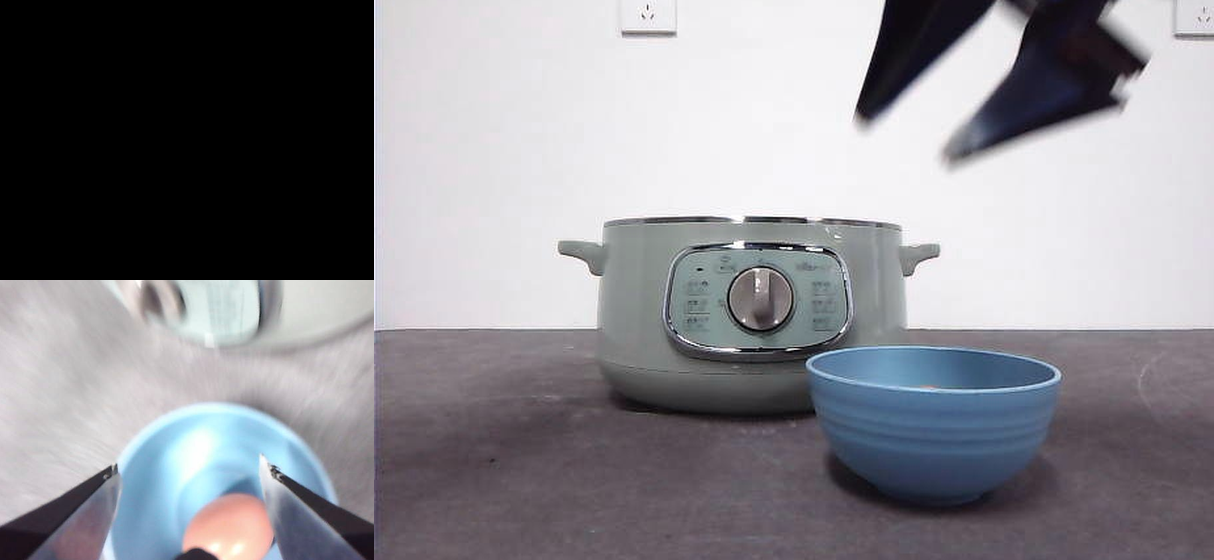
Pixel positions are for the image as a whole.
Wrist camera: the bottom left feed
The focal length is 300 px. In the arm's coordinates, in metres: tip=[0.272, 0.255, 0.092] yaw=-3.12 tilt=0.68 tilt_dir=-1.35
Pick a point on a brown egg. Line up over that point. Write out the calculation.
Brown egg: at (228, 532)
Spot straight below the gripper: (207, 482)
Gap right in the picture ≈ 0.014 m
Gap up in the picture ≈ -0.028 m
Picture right, in the arm's axes = (cos(yaw), sin(yaw)) = (cos(-3.12), sin(-3.12)) = (-1.000, -0.022)
Picture up, in the arm's axes = (-sin(yaw), cos(yaw)) = (0.022, -1.000)
Move = gap right × picture right + gap up × picture up = 0.014 × (-1.000, -0.022) + (-0.028) × (0.022, -1.000) = (-0.015, 0.028) m
New position = tip + move = (0.272, 0.255) + (-0.015, 0.028) = (0.257, 0.283) m
Distance to move = √((-0.015)² + 0.028²) = 0.032 m
Already lined up (within 0.02 m)? 0.032 ≥ 0.02, so no
